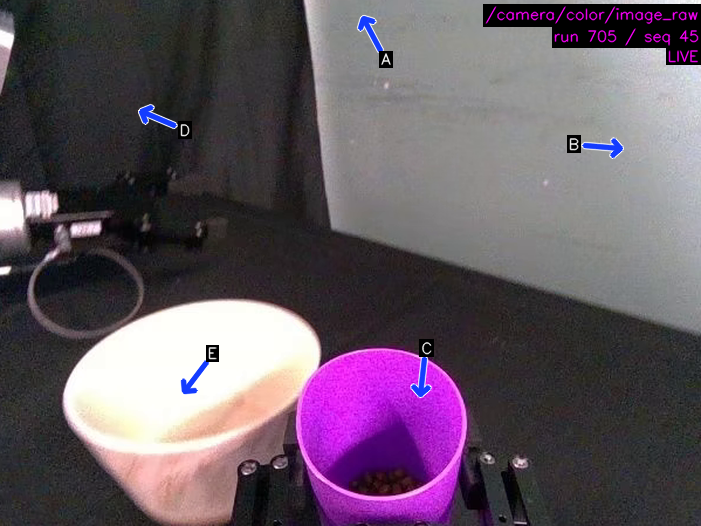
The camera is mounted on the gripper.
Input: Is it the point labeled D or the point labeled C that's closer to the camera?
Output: The point labeled C is nearer the lens.
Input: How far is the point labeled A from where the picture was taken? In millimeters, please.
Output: Maybe 857 mm.
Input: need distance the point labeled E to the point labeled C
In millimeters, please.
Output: Estimated: 205 mm.
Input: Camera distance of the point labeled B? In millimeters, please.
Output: Looks like 656 mm.
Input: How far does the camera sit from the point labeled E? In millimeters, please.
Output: It's roughly 310 mm from the lens.
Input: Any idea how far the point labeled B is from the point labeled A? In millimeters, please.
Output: Best guess: 510 mm.
